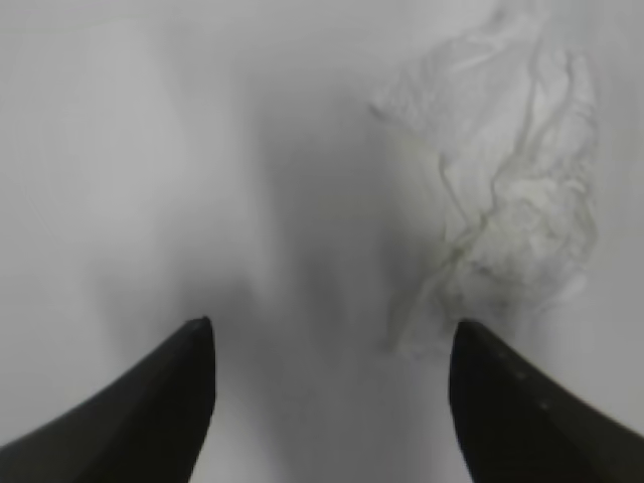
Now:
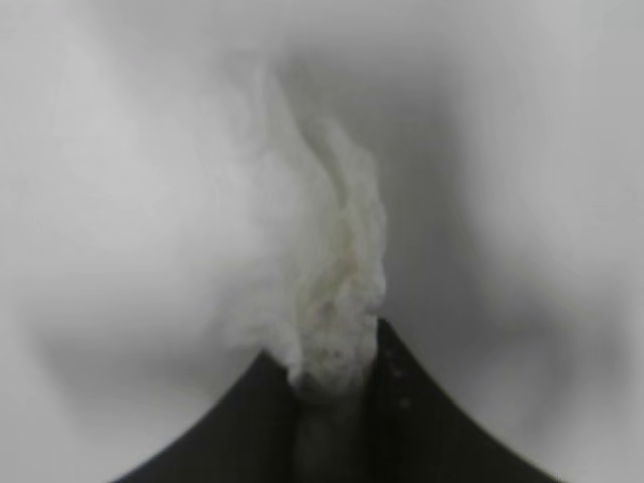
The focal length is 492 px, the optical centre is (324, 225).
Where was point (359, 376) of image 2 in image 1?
moved
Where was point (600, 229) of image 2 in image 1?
out of view
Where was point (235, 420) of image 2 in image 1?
on the gripper
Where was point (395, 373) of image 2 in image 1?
on the gripper
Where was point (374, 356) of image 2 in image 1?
on the gripper
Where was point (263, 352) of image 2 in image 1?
on the gripper
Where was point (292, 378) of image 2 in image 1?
on the gripper
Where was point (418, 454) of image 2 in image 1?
on the gripper
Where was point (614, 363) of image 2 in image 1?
out of view
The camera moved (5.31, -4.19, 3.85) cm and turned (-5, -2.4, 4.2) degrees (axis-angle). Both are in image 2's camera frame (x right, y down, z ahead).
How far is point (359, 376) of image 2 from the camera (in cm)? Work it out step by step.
Same point in image 1: it moved, so can't triangulate
Depth by eye ≈ 9.5 cm
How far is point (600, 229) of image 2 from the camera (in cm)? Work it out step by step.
Same point in image 1: out of view, so can't triangulate
Depth by eye ≈ 12.6 cm
